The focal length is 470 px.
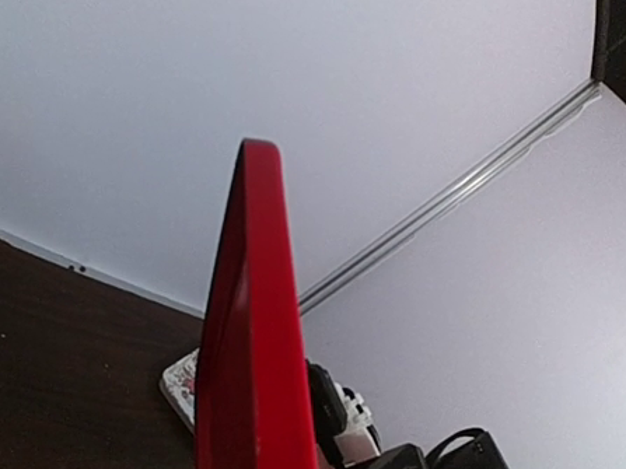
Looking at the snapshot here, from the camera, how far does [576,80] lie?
35.43 inches

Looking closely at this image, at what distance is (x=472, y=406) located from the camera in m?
0.809

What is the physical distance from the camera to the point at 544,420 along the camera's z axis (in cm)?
74.1

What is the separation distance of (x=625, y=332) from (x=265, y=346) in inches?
34.55

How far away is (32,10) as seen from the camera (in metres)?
0.351

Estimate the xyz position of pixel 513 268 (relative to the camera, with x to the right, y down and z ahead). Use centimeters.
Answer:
(39.3, 6.3, 87.0)

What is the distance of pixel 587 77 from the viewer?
0.909 m

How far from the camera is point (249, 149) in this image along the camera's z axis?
0.502ft

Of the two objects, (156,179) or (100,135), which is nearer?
(100,135)

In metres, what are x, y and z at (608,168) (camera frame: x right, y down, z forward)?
(0.614, -0.141, 0.847)

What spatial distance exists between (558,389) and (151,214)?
2.456 feet

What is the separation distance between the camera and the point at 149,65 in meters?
0.462

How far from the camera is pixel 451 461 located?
0.318 meters

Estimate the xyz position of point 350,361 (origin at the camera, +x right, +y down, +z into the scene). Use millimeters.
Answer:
(79, 261, 943)

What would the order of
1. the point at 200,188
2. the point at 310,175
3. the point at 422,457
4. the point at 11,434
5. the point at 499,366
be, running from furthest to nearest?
the point at 499,366 > the point at 310,175 > the point at 200,188 > the point at 11,434 > the point at 422,457

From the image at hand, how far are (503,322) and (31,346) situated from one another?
781mm

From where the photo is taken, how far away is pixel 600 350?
74.2 centimetres

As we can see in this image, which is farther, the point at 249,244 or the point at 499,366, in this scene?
the point at 499,366

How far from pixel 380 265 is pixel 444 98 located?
0.391 m

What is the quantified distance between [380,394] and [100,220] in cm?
61.7

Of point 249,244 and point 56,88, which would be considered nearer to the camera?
point 249,244

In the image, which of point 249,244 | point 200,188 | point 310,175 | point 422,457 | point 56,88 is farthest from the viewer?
point 310,175

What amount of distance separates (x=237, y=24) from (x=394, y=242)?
2.012 ft
